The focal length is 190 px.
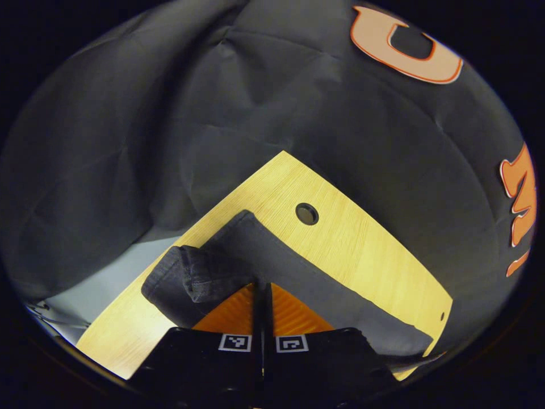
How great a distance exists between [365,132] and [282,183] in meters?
0.286

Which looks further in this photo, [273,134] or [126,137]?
[273,134]

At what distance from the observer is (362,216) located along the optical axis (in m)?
0.506

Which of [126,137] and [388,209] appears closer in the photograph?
[126,137]

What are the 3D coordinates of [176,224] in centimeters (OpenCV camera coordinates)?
(-47.9, 11.3, 81.2)

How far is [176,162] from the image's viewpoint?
24.13 inches

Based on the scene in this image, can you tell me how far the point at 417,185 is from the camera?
398 mm

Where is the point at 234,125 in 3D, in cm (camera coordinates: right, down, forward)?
(-12.7, -31.1, 56.3)

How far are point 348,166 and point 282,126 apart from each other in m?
0.255

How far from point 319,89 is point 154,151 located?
0.576 m

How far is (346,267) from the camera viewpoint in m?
0.379

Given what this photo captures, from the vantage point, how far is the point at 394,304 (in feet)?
1.188

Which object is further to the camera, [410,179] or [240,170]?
[240,170]

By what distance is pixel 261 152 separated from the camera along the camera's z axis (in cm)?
62.2

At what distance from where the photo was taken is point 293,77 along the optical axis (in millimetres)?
405

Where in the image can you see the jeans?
(218, 267)

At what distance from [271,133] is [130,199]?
596mm

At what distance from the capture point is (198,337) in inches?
2.29
